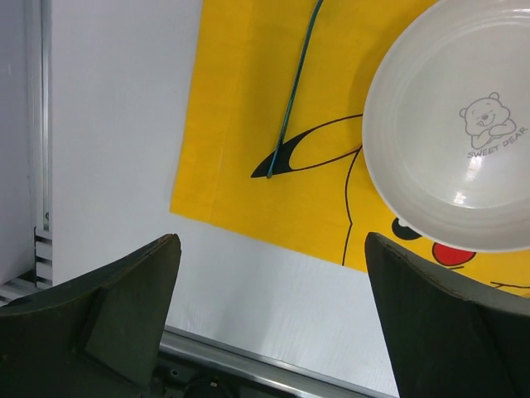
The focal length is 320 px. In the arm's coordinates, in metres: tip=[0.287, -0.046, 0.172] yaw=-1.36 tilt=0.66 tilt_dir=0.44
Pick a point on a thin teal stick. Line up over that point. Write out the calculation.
Thin teal stick: pixel (278, 145)
Where the gripper would land: (302, 182)
Error right in the image ≈ -0.022 m
Error up in the image ≈ 0.033 m
Image right, in the arm's axes = (cos(yaw), sin(yaw)) = (cos(-1.36), sin(-1.36)) = (0.209, -0.978)
Image up, in the arm's axes = (-sin(yaw), cos(yaw)) = (0.978, 0.209)
Move = error right · image right + error up · image up = -0.022 · (0.209, -0.978) + 0.033 · (0.978, 0.209) = (0.028, 0.028) m
Goal = tip + move = (0.287, -0.046) + (0.028, 0.028) = (0.315, -0.018) m
Distance to move = √(0.028² + 0.028²) = 0.040 m
Lined up before the move (within 0.02 m)? 0.040 ≥ 0.02, so no
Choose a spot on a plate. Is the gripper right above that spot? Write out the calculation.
Plate: pixel (445, 120)
Where the gripper would land: (302, 182)
Error right in the image ≈ 0.115 m
Error up in the image ≈ 0.055 m
Image right, in the arm's axes = (cos(yaw), sin(yaw)) = (cos(-1.36), sin(-1.36)) = (0.209, -0.978)
Image up, in the arm's axes = (-sin(yaw), cos(yaw)) = (0.978, 0.209)
Move = error right · image right + error up · image up = 0.115 · (0.209, -0.978) + 0.055 · (0.978, 0.209) = (0.078, -0.101) m
Goal = tip + move = (0.287, -0.046) + (0.078, -0.101) = (0.365, -0.147) m
Distance to move = √(0.078² + (-0.101)²) = 0.128 m
Lined up (within 0.02 m)? 0.128 ≥ 0.02, so no
